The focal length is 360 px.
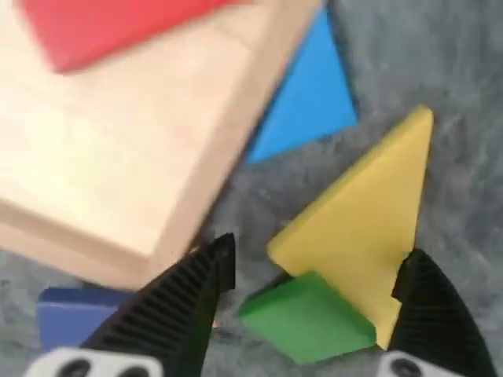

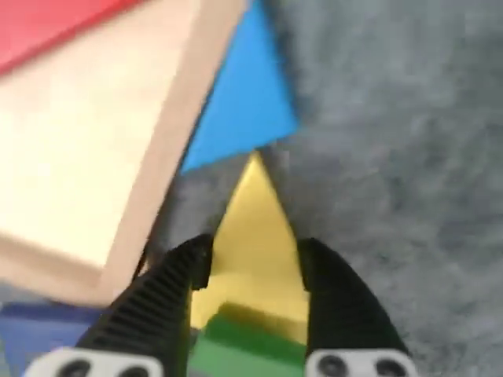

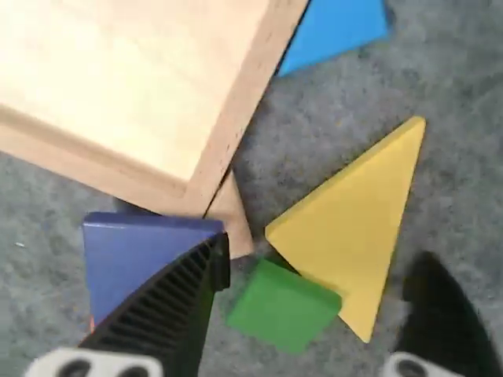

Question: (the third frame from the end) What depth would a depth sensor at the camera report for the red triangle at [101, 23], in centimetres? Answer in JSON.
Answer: {"estimate_cm": 9.4}

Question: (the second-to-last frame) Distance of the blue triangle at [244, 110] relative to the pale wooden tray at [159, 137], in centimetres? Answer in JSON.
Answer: {"estimate_cm": 2.4}

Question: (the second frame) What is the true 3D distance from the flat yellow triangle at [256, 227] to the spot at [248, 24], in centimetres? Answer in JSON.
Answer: {"estimate_cm": 5.8}

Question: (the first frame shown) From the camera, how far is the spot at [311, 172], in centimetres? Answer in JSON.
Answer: {"estimate_cm": 12.3}

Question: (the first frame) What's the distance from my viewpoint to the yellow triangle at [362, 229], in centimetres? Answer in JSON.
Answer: {"estimate_cm": 12.3}

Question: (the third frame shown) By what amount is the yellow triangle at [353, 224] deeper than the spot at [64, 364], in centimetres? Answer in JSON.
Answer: {"estimate_cm": 6.2}

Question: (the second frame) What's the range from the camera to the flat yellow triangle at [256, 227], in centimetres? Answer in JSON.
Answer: {"estimate_cm": 11.1}

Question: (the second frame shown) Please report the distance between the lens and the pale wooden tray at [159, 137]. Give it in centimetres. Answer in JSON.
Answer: {"estimate_cm": 9.5}

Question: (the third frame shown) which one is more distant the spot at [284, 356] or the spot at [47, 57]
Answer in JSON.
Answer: {"estimate": "spot at [284, 356]"}

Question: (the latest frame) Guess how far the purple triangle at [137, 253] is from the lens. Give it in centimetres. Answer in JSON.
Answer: {"estimate_cm": 12.4}

